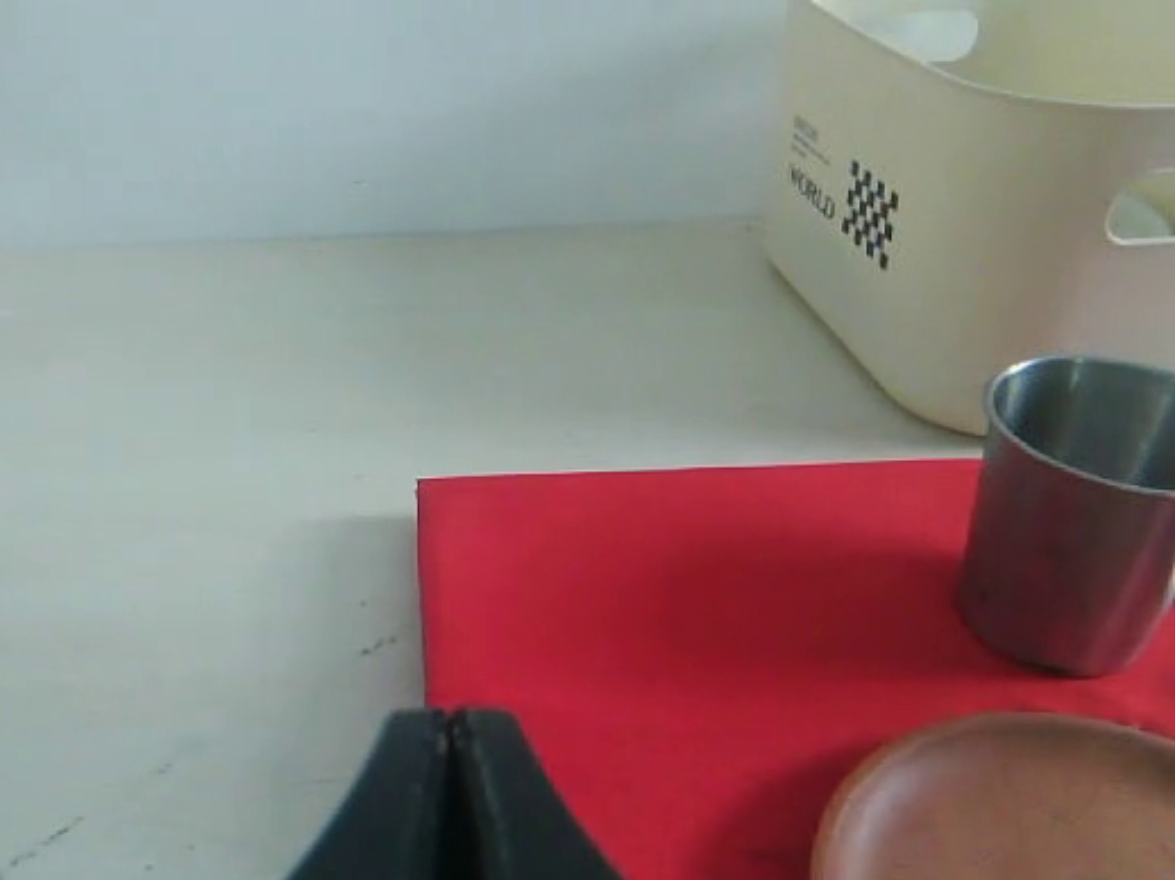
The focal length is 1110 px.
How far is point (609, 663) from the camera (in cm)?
35.6
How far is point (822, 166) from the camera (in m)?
0.515
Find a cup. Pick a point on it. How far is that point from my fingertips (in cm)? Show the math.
Where the fingertips would meet: pixel (460, 791), depth: about 12.0 cm
Cup: pixel (1074, 511), depth: about 31.4 cm
Ahead = object depth - fingertip depth = 31.4 - 12.0 = 19.4 cm
Right of the fingertips: about 17.4 cm
Down from the fingertips: about -2.7 cm
Straight-line distance = sqrt(ahead^2 + right^2 + down^2) = sqrt(19.4^2 + 17.4^2 + (-2.7)^2) = 26.2 cm
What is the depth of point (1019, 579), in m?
0.337
